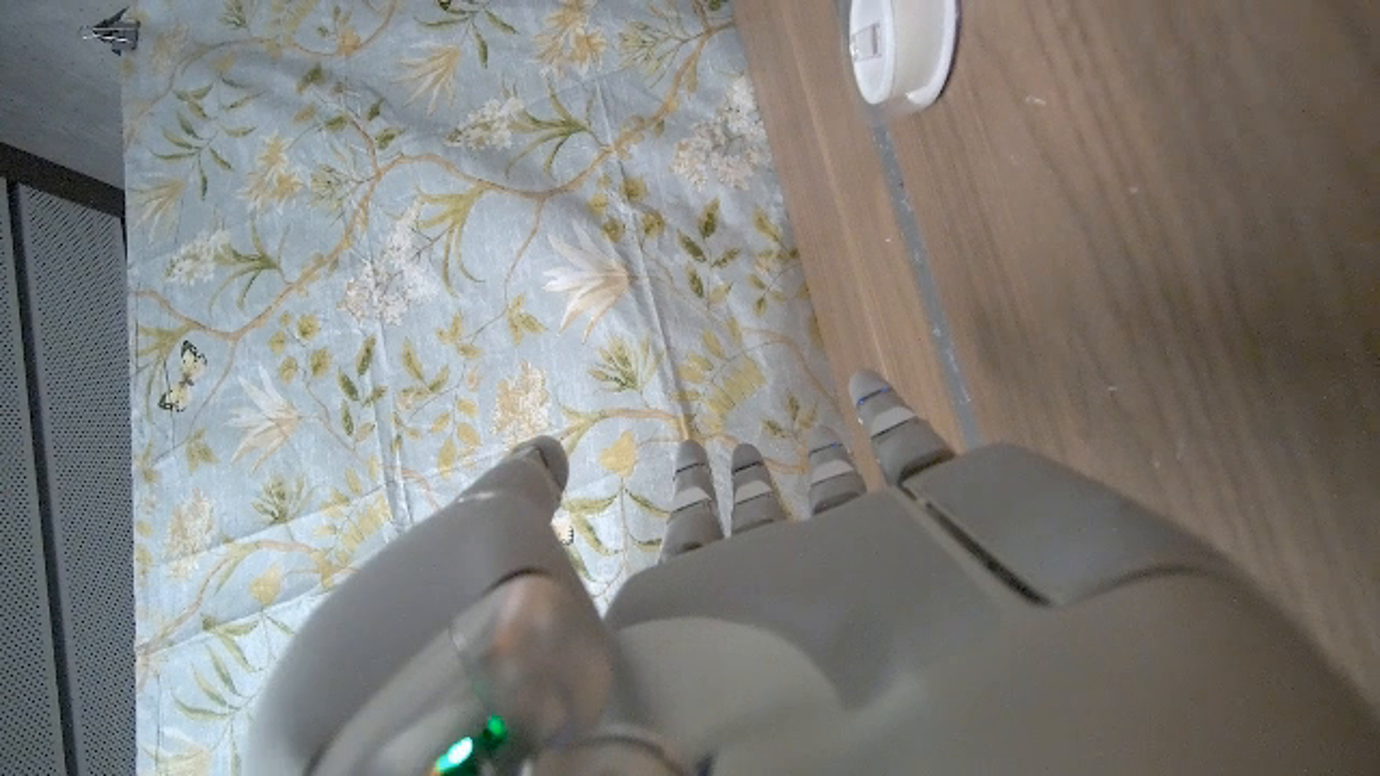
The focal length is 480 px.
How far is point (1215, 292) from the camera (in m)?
0.109
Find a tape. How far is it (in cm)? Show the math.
Position in the image: (902, 44)
Endpoints: (850, 56), (951, 56)
Size in the image = 951 - 850 = 101 px
True size ≈ 4.0 cm
Depth = focal length * true size / size in the image = 480 * 4.0 / 101 = 19.0 cm
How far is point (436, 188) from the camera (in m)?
0.573
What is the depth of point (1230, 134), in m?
0.098
